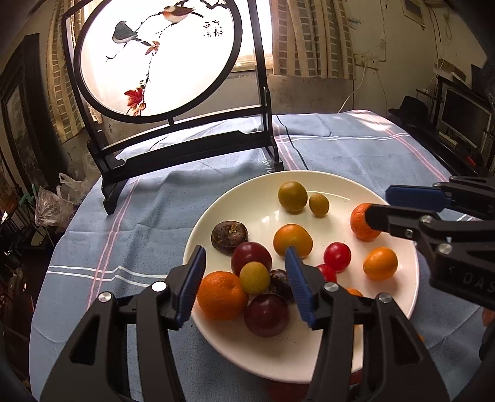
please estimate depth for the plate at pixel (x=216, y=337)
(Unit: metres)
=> 0.125 metres.
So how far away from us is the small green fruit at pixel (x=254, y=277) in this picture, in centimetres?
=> 14.2 centimetres.
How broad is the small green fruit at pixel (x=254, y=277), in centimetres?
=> 2.5 centimetres.
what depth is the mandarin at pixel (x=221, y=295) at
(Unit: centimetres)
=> 13.9 centimetres.
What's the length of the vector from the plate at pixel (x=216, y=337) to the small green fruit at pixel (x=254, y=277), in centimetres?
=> 6.1 centimetres.
